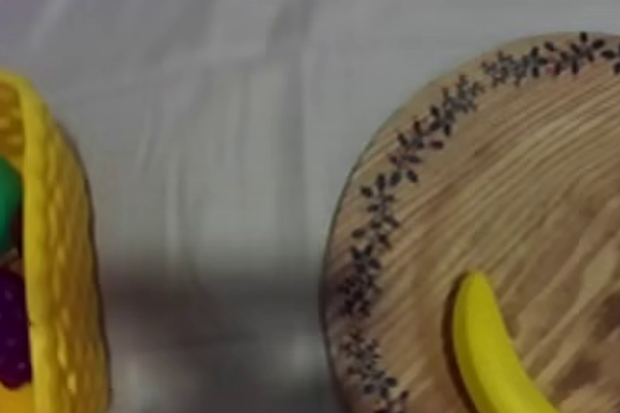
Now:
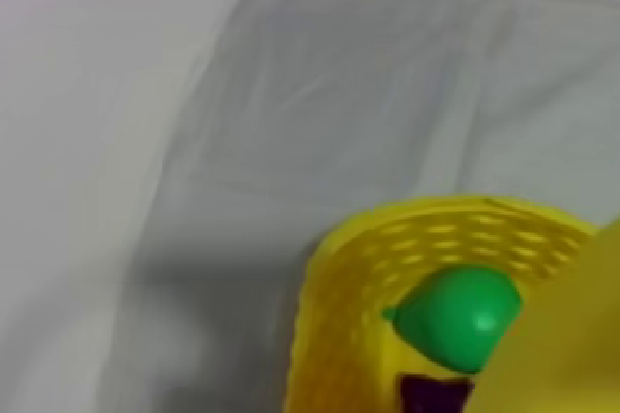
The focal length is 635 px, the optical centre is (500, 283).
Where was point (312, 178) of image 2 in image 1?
out of view
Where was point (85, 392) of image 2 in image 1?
out of view
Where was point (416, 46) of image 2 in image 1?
out of view
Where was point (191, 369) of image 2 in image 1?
out of view
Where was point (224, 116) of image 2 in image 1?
out of view
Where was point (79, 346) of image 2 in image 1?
out of view
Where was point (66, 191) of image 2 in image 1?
out of view
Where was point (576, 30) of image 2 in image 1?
out of view
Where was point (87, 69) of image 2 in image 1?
out of view
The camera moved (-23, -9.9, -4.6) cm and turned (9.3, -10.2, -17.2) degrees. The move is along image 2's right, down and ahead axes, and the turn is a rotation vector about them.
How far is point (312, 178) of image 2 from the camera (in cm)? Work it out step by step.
Same point in image 1: out of view, so can't triangulate
Depth ≈ 47.4 cm
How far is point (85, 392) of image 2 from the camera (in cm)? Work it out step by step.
Same point in image 1: out of view, so can't triangulate
Depth ≈ 41.4 cm
